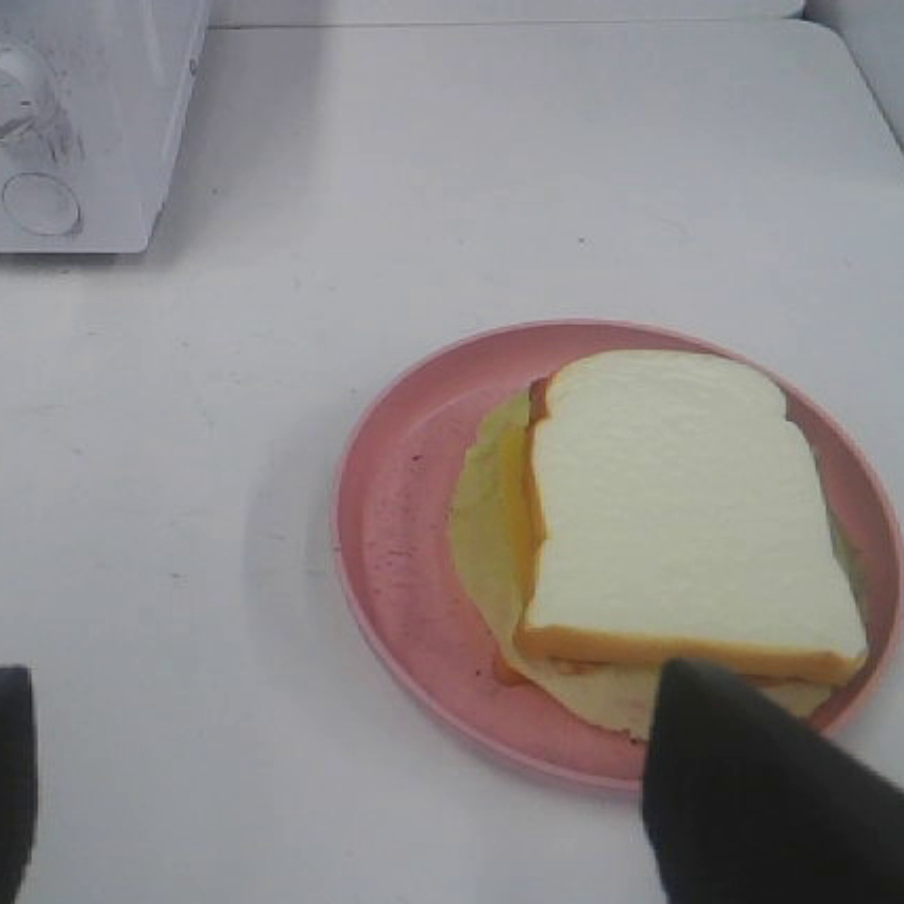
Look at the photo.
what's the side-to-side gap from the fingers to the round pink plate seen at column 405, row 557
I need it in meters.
right by 0.032 m
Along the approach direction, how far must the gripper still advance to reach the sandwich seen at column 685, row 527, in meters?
0.230 m
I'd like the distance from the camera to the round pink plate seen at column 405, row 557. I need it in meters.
0.418 m
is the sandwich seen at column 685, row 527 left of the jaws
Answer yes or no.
no
